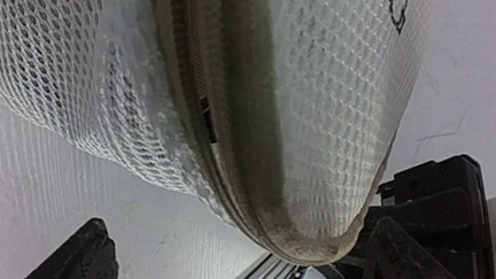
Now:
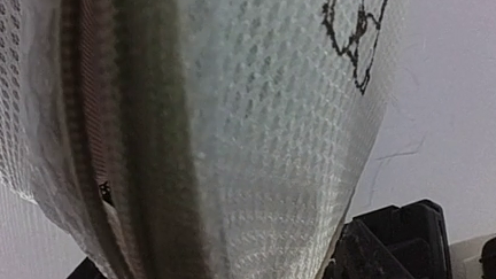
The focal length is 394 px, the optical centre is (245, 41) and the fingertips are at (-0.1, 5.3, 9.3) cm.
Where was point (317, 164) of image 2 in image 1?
[360, 86]
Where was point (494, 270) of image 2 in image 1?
out of view
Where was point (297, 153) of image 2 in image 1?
[343, 70]
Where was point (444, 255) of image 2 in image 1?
[482, 209]
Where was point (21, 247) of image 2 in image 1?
[70, 209]
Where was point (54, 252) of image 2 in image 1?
[102, 215]
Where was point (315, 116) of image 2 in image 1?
[356, 38]
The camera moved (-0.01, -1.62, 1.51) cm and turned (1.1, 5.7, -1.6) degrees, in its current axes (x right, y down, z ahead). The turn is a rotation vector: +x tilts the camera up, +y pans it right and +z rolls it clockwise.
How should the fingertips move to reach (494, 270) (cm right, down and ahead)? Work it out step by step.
Match in image 1: out of view, so can't triangulate
Depth by eye ≈ 11.7 cm
Right of the camera ≈ 10.0 cm
Down from the camera ≈ 9.2 cm
From the fingertips = (right, down, depth) - fingertips = (10.0, 9.2, 11.7) - (-0.1, 5.3, 9.3) = (10.1, 3.9, 2.4) cm
Would closing now pinch that exact spot? no
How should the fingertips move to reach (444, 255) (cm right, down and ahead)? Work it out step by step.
Match in image 1: (482, 209)
Lens distortion: too large to triangulate
Depth by eye ≈ 14.9 cm
Right of the camera ≈ 9.4 cm
Down from the camera ≈ 10.1 cm
From the fingertips = (right, down, depth) - fingertips = (9.4, 10.1, 14.9) - (-0.1, 5.3, 9.3) = (9.5, 4.8, 5.6) cm
Would closing now pinch that exact spot? no
